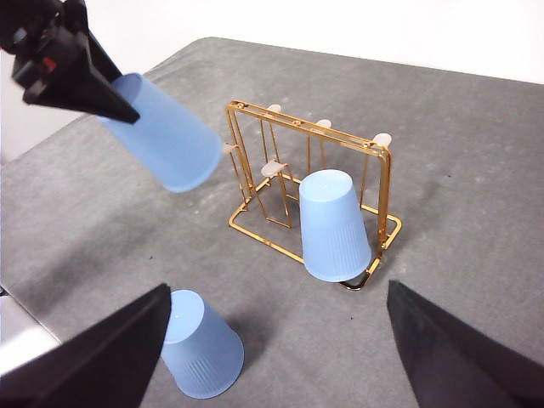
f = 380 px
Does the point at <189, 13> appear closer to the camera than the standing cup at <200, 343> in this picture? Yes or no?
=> No
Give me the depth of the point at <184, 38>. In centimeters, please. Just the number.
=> 115.3
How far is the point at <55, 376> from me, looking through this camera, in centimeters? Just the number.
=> 7.3
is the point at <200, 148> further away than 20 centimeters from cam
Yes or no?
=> Yes
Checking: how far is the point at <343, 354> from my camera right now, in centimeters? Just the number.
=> 42.2
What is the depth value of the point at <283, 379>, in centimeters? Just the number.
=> 41.5
